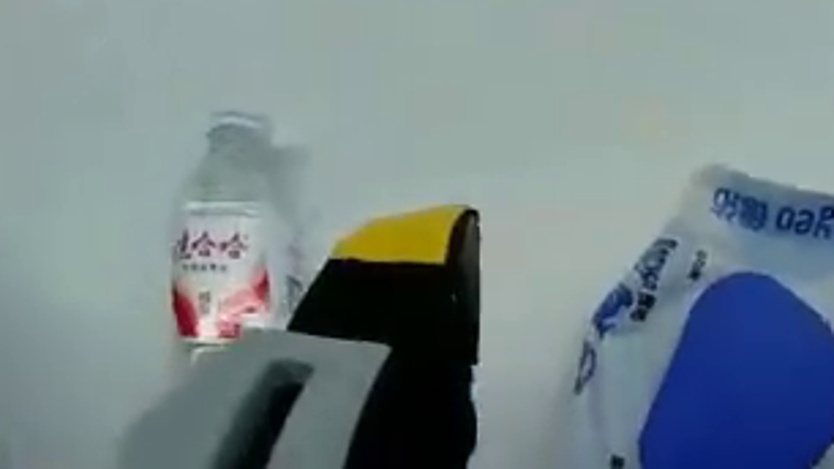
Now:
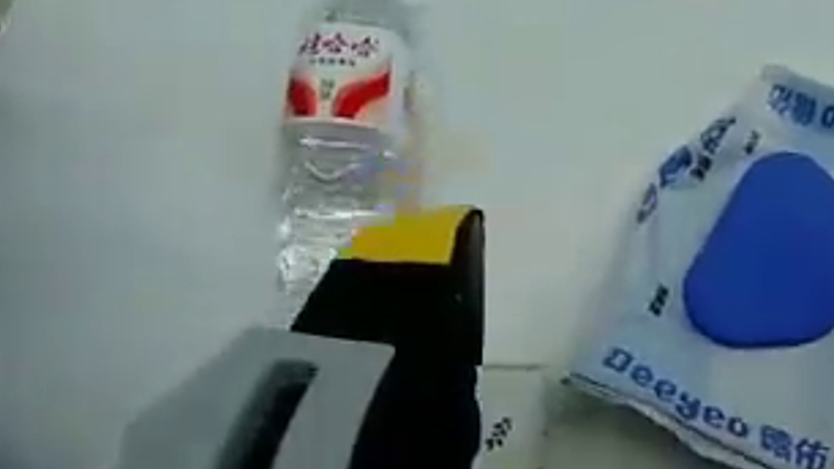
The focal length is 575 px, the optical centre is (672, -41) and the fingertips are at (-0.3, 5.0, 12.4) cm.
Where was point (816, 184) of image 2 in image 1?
[777, 302]
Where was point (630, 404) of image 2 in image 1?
out of view
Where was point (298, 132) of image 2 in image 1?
[187, 346]
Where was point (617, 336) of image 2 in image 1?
out of view
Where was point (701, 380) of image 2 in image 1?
out of view
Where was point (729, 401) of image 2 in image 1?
out of view
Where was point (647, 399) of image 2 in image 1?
out of view
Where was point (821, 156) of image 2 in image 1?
[780, 271]
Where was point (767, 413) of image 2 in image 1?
out of view
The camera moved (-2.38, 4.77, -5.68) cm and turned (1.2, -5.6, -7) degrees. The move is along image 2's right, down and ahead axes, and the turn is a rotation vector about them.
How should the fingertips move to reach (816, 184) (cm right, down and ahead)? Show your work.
Match in image 1: (777, 302)
Lens distortion: too large to triangulate
Estimated depth ≈ 25.9 cm
Right of the camera ≈ 7.0 cm
Down from the camera ≈ 10.9 cm
Offset = (right, down, depth) - fingertips = (7.0, 10.9, 25.9) - (-0.3, 5.0, 12.4) = (7.3, 5.9, 13.5) cm
Between the fingers? no
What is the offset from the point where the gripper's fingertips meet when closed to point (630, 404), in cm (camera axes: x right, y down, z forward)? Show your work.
Match in image 1: out of view, so can't triangulate
Estimated depth ≈ 14.2 cm
Right of the camera ≈ -1.3 cm
Down from the camera ≈ 14.1 cm
Offset = (right, down, depth) - fingertips = (-1.3, 14.1, 14.2) - (-0.3, 5.0, 12.4) = (-1.0, 9.1, 1.8) cm
Between the fingers? no
